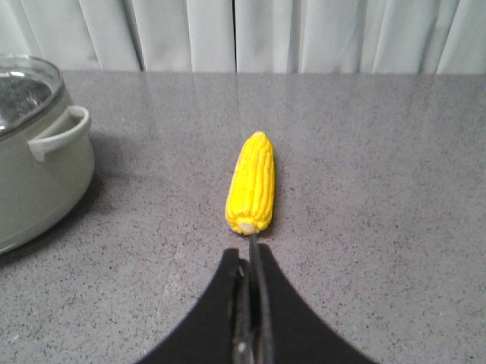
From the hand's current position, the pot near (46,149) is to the left.
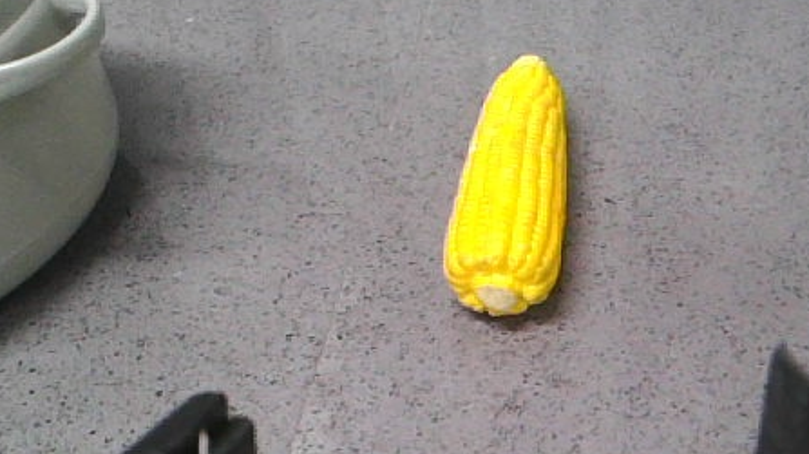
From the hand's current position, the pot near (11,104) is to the left.
